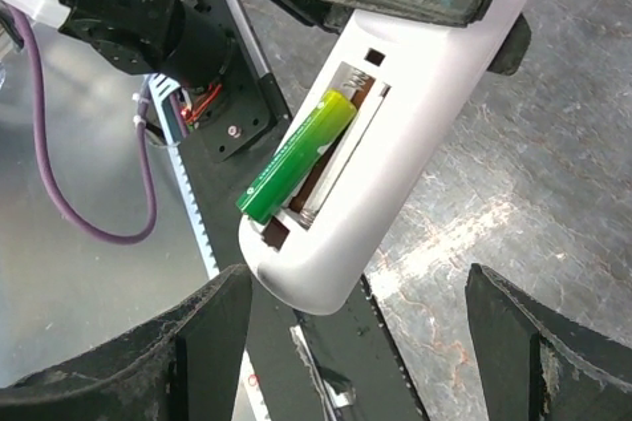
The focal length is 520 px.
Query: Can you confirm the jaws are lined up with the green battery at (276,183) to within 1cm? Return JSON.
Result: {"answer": false}
